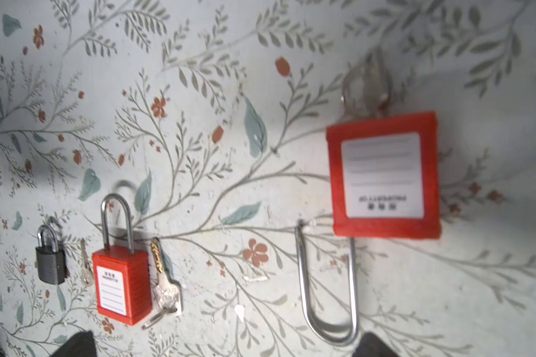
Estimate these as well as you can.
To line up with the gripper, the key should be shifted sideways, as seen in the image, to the left.
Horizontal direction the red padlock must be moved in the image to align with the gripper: left.
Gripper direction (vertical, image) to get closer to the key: up.
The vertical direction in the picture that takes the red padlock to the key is up.
